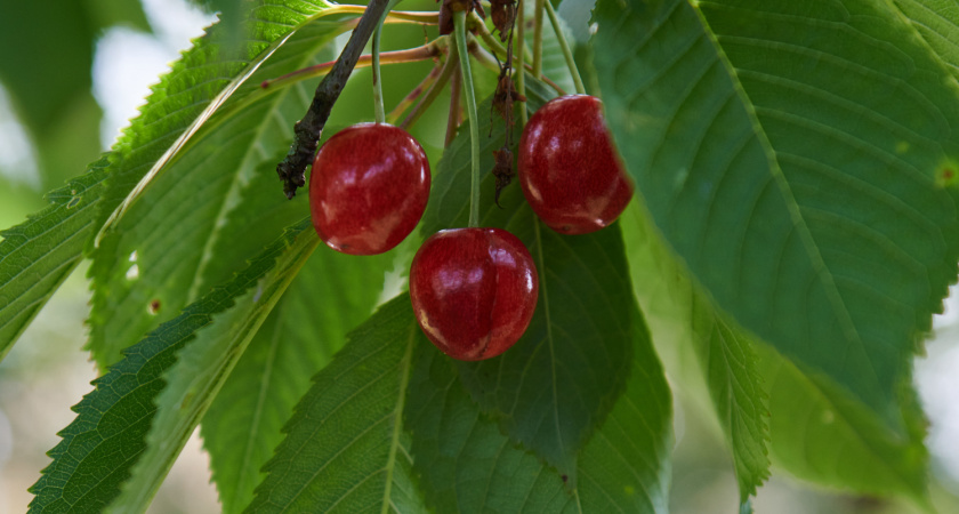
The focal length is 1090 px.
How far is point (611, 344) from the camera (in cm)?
19.9
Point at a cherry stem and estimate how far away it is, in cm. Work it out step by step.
Location: (472, 118)
Edge pixels: (460, 10), (478, 225)
Span in pixels = sqrt((478 - 460)^2 + (225 - 10)^2) = 216 px
True span: about 3.7 cm
Distance from the camera = focal length * true span / span in pixels = 1090 * 3.7 / 216 = 18.7 cm
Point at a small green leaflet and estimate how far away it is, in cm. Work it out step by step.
Location: (563, 316)
Edge pixels: (481, 104), (573, 481)
Span in pixels = sqrt((573 - 481)^2 + (481 - 104)^2) = 388 px
True span: about 7.1 cm
Distance from the camera = focal length * true span / span in pixels = 1090 * 7.1 / 388 = 19.9 cm
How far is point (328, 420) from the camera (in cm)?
21.5
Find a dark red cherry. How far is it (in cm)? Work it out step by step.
Location: (572, 167)
Edge pixels: (556, 98), (588, 232)
Span in pixels = sqrt((588 - 556)^2 + (232 - 98)^2) = 138 px
True span: about 2.3 cm
Distance from the camera = focal length * true span / span in pixels = 1090 * 2.3 / 138 = 18.2 cm
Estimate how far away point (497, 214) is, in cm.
20.3
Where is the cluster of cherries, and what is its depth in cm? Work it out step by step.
Location: (472, 259)
Edge pixels: (323, 239), (631, 195)
Span in pixels = sqrt((631 - 323)^2 + (239 - 195)^2) = 311 px
True span: about 5.1 cm
Distance from the camera = focal length * true span / span in pixels = 1090 * 5.1 / 311 = 17.9 cm
